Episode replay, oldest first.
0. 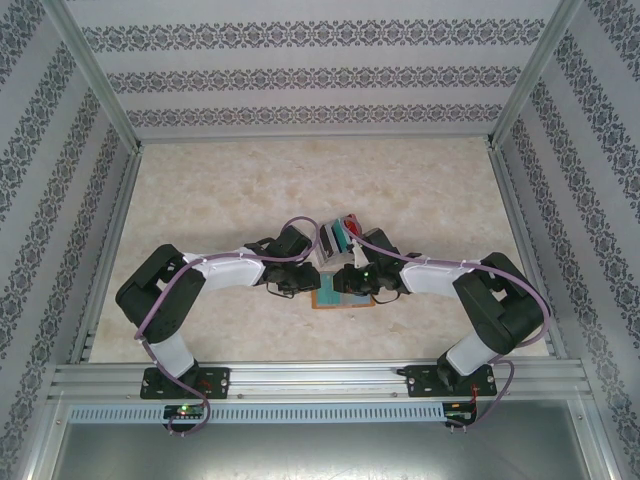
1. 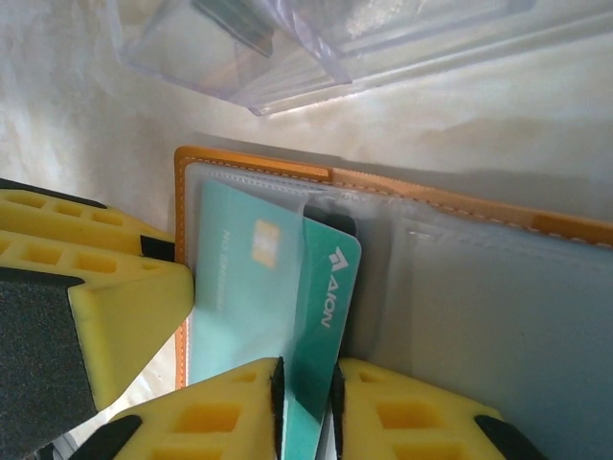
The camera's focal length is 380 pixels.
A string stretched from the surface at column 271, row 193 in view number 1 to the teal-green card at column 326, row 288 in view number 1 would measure 1.1 inches.
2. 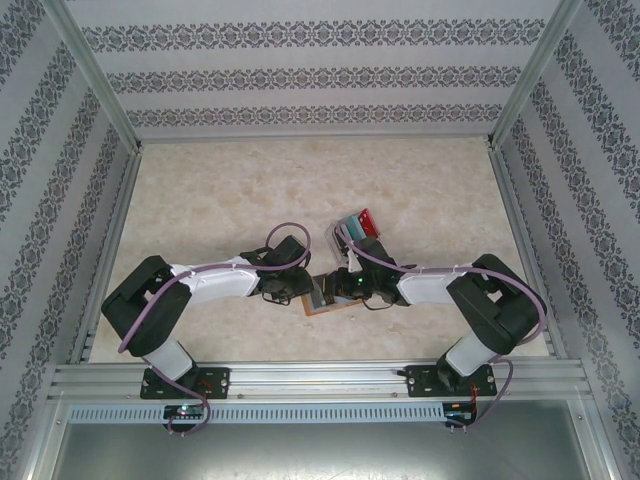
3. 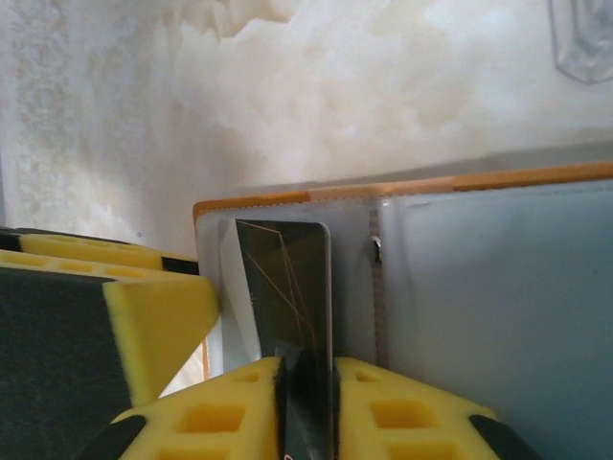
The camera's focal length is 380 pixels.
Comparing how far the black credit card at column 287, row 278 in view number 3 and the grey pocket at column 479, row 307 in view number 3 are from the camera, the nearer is the grey pocket.
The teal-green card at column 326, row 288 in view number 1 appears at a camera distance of 3.3 inches.
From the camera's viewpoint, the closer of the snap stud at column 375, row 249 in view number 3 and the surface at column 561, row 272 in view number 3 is the surface at column 561, row 272 in view number 3.
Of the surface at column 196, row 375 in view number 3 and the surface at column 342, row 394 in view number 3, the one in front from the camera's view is the surface at column 342, row 394 in view number 3.
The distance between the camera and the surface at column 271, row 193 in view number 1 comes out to 3.7 inches.
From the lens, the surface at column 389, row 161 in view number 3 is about 3.5 inches away.
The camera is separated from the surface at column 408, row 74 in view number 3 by 3.3 inches.
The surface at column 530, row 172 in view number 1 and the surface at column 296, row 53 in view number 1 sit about 2.3 inches from each other.
